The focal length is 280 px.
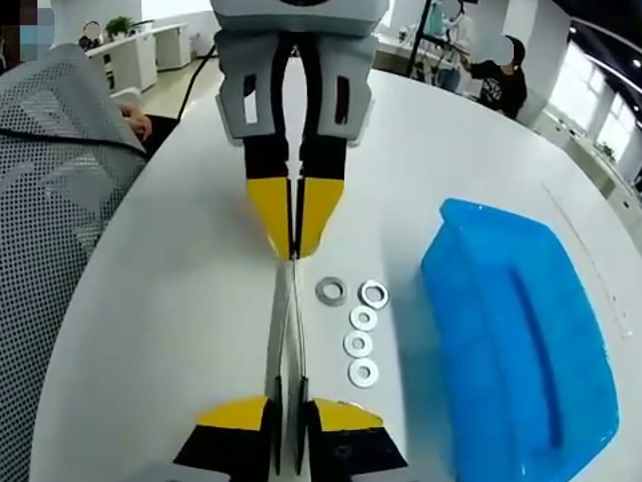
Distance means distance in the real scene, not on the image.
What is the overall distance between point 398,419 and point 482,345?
55 mm

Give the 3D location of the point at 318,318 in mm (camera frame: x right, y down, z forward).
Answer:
(-1, 42, 150)

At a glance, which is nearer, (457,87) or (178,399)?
(178,399)

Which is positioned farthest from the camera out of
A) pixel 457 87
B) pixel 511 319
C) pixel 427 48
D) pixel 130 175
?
pixel 457 87

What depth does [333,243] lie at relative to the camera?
19.0cm

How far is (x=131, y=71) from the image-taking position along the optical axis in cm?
227.7

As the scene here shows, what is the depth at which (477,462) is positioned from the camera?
8.6 centimetres

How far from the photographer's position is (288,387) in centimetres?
12.1

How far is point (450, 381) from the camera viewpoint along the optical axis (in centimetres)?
13.0

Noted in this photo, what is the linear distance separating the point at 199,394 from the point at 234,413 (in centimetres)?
4.3

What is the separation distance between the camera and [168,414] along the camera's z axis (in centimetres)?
9.9

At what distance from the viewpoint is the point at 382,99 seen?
454 mm

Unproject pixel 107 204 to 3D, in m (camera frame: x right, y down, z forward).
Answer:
(-0.179, -0.037, 0.190)

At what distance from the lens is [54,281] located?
0.463 feet

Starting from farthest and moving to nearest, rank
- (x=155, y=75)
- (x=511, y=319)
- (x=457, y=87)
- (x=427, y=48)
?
1. (x=155, y=75)
2. (x=457, y=87)
3. (x=427, y=48)
4. (x=511, y=319)

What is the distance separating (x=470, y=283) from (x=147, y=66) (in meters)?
3.757

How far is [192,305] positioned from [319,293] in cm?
7.3

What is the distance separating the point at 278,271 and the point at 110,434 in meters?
0.134

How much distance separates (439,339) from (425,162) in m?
0.219

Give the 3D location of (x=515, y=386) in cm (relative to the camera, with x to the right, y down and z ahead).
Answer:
(13.0, 8.8, 13.3)

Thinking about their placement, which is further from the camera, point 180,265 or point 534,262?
point 534,262

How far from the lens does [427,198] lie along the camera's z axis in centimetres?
25.2
